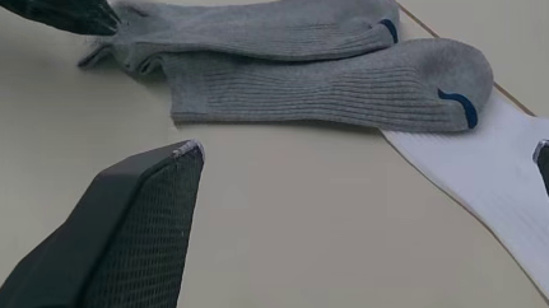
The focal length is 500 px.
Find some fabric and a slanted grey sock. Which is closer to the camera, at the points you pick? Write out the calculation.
Fabric: pixel (485, 169), depth ~ 25.0 cm
Slanted grey sock: pixel (333, 24), depth ~ 32.0 cm
Depths: 25.0 < 32.0
Answer: fabric
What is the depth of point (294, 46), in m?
0.31
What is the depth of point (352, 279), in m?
0.20
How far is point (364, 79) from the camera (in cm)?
28.0
